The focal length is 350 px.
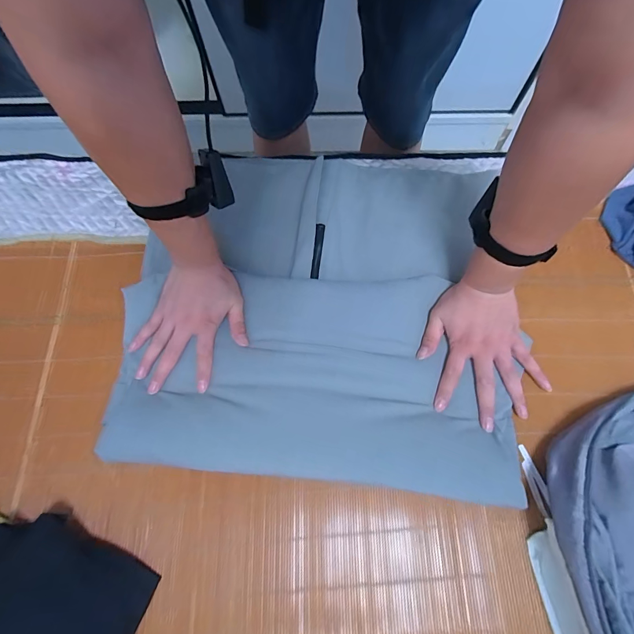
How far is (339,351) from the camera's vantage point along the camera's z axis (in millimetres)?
508

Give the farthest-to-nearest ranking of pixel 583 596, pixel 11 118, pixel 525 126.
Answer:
pixel 11 118 → pixel 583 596 → pixel 525 126

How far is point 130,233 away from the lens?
0.579m

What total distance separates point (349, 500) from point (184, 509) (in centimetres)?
21.4

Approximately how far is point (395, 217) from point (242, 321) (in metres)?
0.291

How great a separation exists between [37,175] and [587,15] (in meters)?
0.785

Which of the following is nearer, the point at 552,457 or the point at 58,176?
the point at 552,457

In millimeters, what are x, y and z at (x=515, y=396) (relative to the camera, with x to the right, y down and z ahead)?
(263, 105, 466)

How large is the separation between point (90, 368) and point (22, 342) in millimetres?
108

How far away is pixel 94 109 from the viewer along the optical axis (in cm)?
28.4

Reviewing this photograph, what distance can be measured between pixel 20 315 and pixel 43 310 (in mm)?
30

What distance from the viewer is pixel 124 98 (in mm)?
294

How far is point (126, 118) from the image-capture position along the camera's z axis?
0.302 meters

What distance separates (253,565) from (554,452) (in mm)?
391

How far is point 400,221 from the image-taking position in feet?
1.831

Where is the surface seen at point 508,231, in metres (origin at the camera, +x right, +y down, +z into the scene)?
(0.196, -0.088, 0.359)

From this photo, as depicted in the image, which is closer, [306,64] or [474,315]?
[474,315]

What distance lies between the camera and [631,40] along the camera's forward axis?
0.656 feet

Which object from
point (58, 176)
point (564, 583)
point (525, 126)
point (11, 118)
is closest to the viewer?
point (525, 126)

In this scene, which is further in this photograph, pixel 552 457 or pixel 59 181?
pixel 59 181

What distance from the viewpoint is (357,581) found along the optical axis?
0.416m

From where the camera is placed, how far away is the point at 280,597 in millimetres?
415

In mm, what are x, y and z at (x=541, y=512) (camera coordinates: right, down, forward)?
(269, 234, 421)
